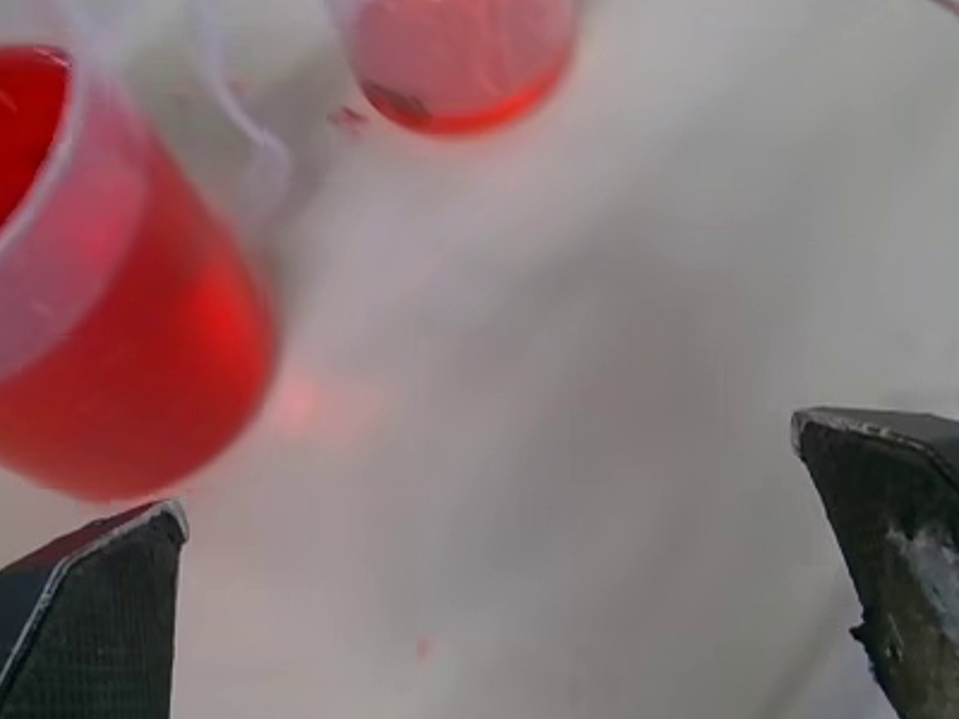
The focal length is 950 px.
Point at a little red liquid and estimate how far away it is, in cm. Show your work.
Position in the image: (461, 29)
Endpoints: (353, 64), (571, 9)
Span in pixels = √((571 − 353)² + (64 − 9)²) = 225 px
Real span ≈ 5.8 cm
Distance from the camera = focal length × real span / span in pixels = 950 × 5.8 / 225 = 24.5 cm
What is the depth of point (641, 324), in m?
0.234
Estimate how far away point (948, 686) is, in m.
0.075
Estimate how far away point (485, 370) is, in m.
0.237
